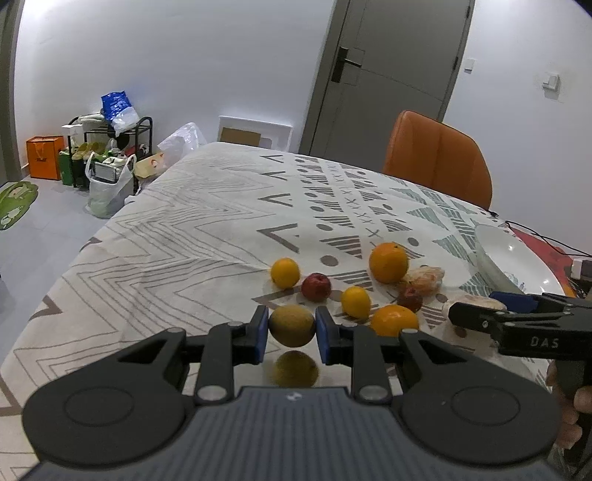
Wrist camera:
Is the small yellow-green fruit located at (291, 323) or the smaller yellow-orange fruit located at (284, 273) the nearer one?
The small yellow-green fruit is closer.
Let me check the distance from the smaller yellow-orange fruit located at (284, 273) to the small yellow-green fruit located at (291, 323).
approx 9.1 centimeters
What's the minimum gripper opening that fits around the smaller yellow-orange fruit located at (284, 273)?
Approximately 2.4 centimeters.
